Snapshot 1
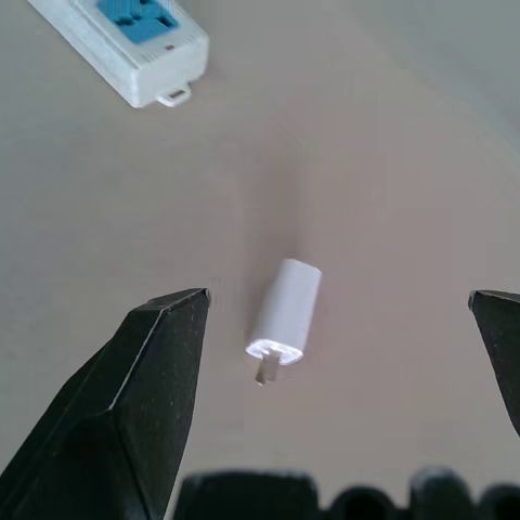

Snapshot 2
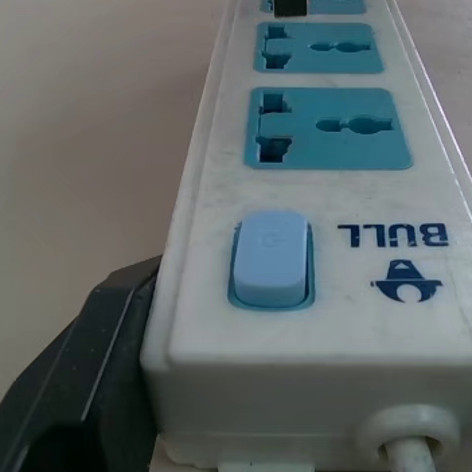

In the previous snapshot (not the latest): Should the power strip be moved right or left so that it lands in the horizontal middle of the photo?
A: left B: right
B

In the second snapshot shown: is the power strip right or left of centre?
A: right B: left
A

